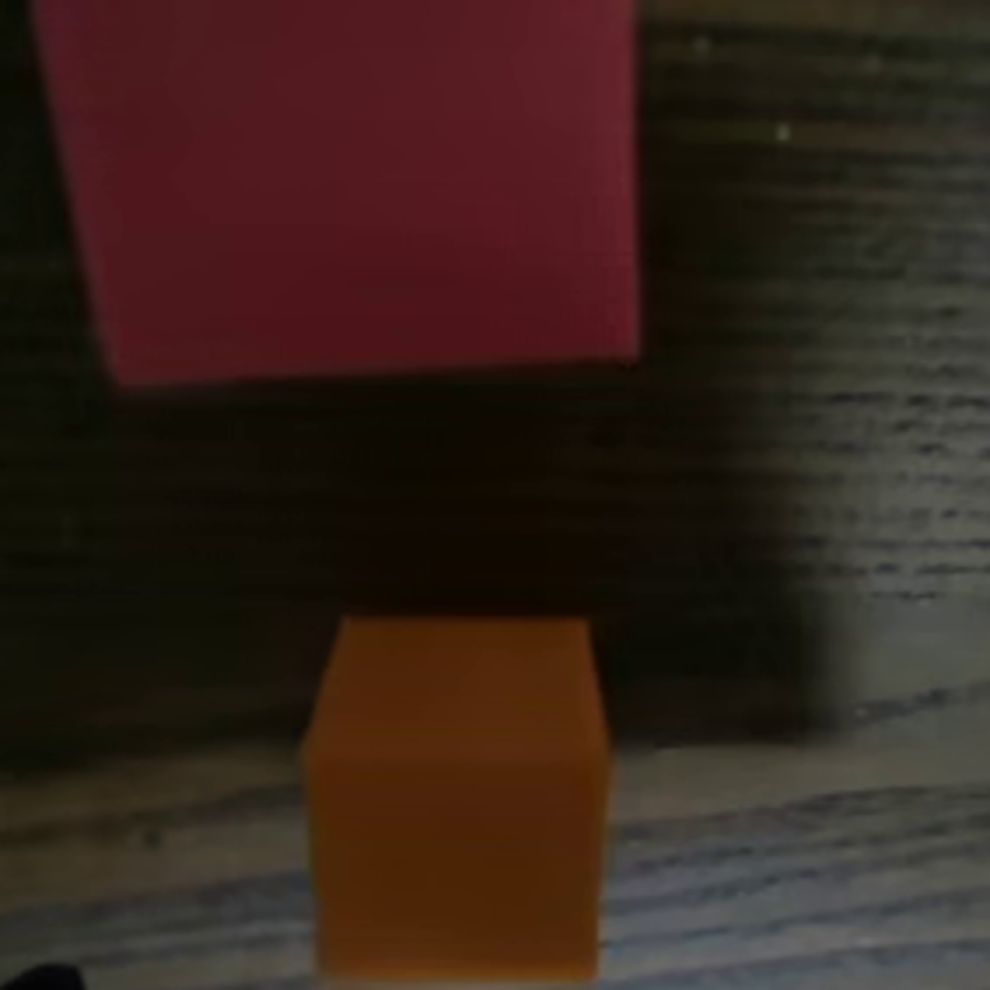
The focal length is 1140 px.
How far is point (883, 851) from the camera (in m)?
0.13
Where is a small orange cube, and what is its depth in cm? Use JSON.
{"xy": [460, 743], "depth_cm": 9.5}
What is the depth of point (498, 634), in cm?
11.3
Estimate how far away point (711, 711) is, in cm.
12.2
